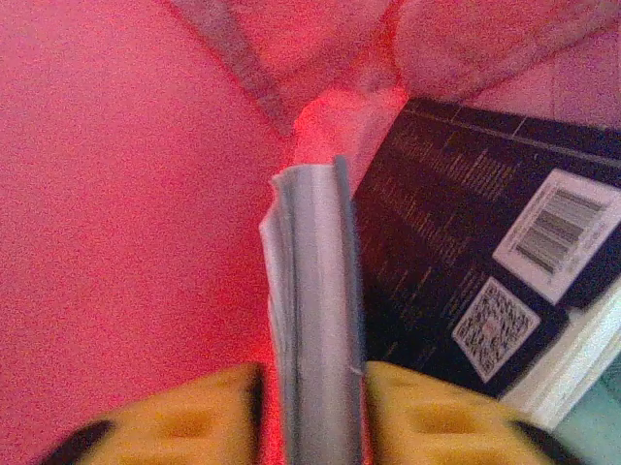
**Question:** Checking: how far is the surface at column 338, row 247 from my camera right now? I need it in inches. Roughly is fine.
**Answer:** 3 inches

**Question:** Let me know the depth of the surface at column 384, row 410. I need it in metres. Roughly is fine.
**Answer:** 0.07 metres

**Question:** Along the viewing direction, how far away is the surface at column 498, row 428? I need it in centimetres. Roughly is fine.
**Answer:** 6 centimetres

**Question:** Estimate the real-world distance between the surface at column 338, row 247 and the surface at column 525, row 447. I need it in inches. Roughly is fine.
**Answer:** 2 inches

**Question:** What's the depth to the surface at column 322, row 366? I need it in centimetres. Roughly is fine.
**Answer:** 8 centimetres

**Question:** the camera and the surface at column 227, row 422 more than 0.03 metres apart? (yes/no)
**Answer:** yes

